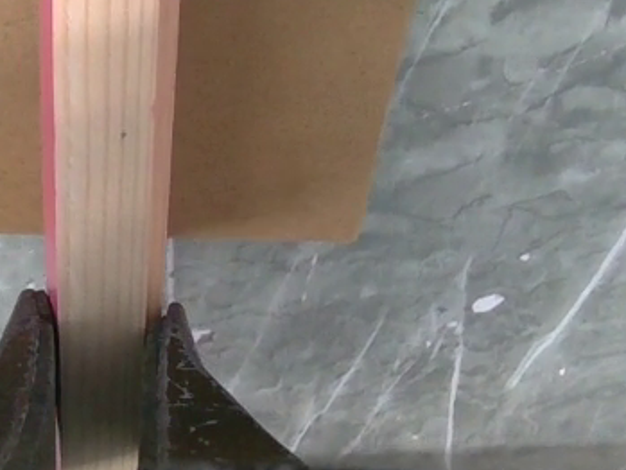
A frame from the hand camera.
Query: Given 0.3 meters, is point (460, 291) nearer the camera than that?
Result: Yes.
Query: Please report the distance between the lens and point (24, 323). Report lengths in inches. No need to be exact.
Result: 5 inches.
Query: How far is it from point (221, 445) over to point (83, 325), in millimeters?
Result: 43 millimeters.
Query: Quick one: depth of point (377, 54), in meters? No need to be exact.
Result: 0.17 meters.
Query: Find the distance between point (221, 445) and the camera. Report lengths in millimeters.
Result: 80 millimeters.
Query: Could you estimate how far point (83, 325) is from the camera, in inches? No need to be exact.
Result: 5 inches.
